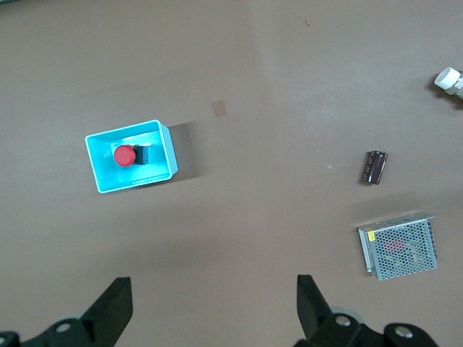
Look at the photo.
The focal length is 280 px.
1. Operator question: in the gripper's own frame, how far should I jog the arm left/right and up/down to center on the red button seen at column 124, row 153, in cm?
18.4 to the left and 7.4 up
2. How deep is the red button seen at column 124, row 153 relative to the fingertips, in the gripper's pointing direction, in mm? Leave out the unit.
339
